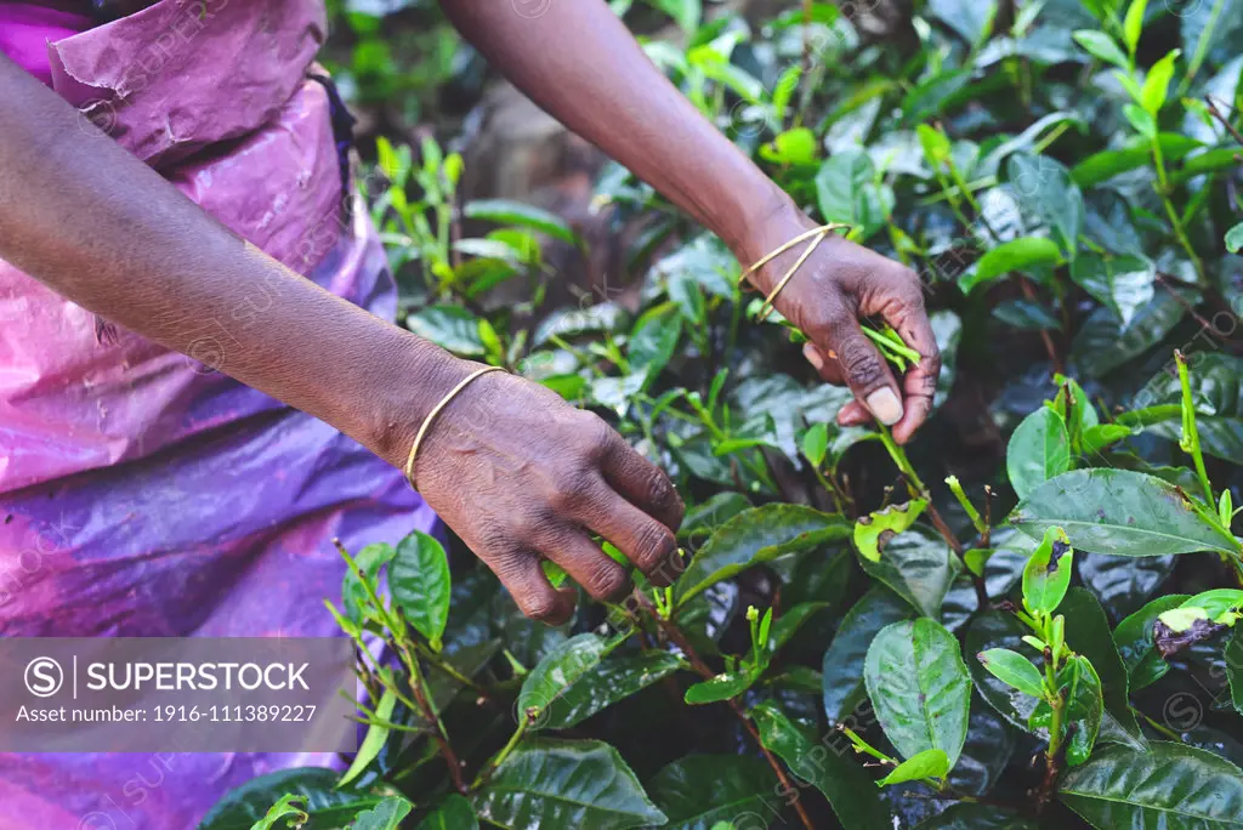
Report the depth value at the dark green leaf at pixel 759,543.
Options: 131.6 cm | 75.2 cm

75.2 cm

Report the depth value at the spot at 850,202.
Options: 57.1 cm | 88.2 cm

88.2 cm

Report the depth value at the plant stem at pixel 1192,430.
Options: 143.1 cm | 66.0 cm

66.0 cm

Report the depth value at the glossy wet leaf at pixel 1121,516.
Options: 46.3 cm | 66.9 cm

66.9 cm

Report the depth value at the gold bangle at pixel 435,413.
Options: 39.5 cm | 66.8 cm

66.8 cm

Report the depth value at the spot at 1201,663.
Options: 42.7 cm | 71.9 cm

71.9 cm

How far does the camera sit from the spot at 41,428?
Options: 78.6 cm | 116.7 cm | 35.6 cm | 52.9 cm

78.6 cm

